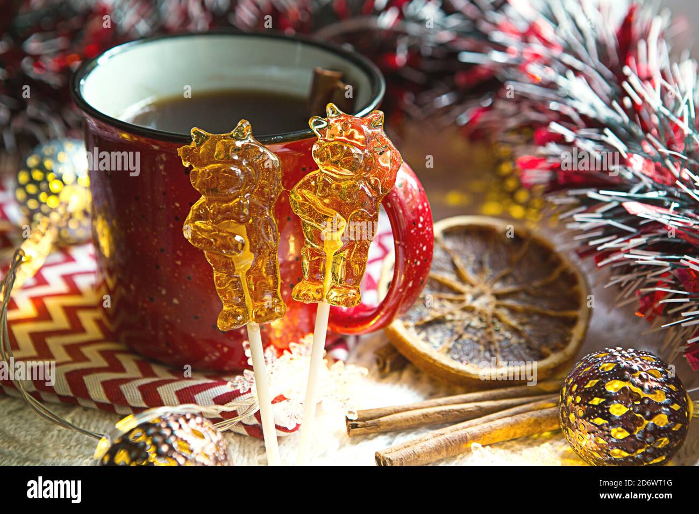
Question: So how long's the christmas ornament ball at pixel (x=163, y=442)? Write numbers in words.
Answer: One inch.

Question: gripper aperture needed for the dried orange slice at pixel (x=493, y=307)? Write numbers in words.
Answer: Two inches.

Question: 2 inches: is the red enamel mug at pixel (x=166, y=195) wider than that? Yes or no?
Answer: Yes.

Question: I'm trying to tell which is farther from the camera, the red enamel mug at pixel (x=166, y=195) or the dried orange slice at pixel (x=493, y=307).
Answer: The dried orange slice.

